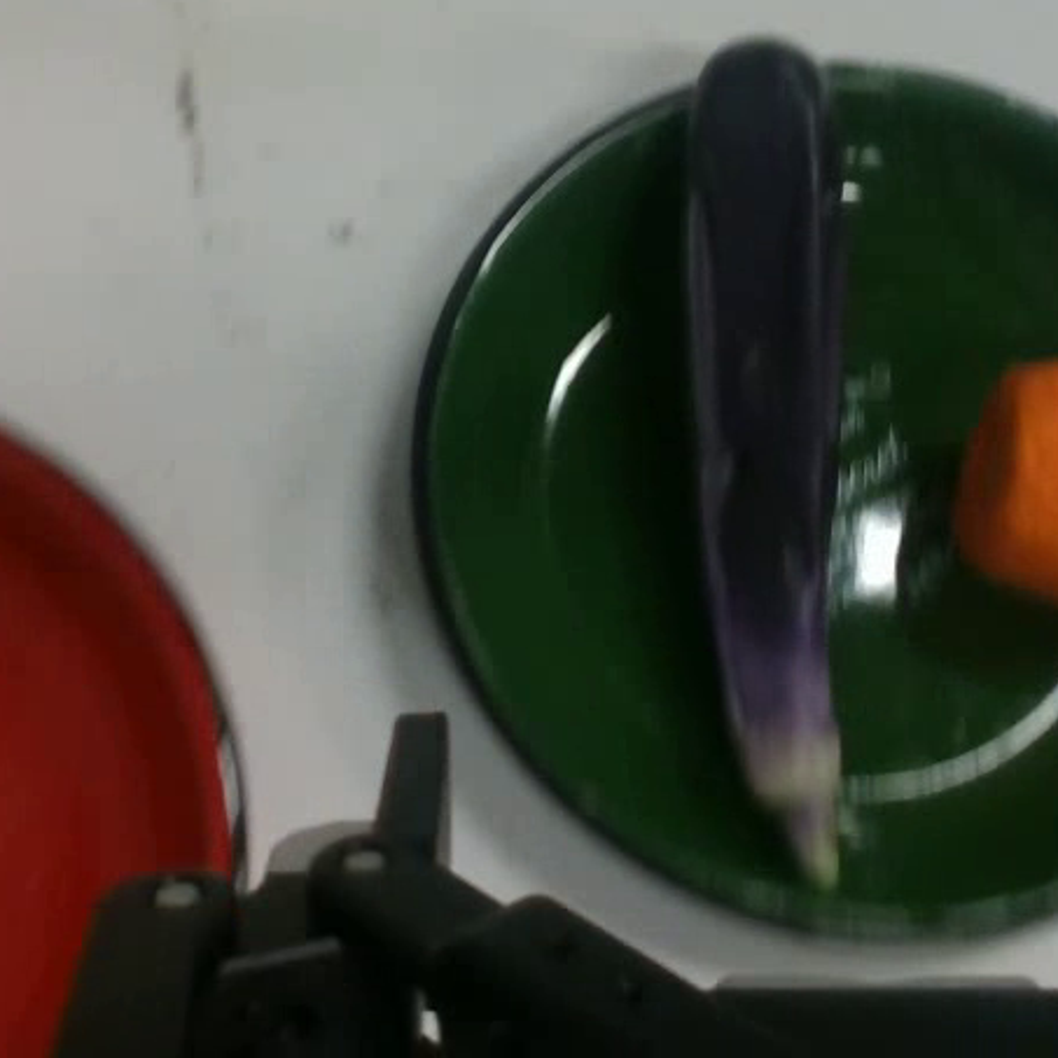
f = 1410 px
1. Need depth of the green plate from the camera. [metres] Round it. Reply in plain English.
Close to 0.37 metres.
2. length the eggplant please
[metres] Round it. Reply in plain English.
About 0.18 metres, I think.
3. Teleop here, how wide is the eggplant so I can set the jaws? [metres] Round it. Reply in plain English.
Around 0.03 metres, I'd say.
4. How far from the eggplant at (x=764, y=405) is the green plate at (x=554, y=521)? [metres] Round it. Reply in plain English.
I'd say 0.07 metres.
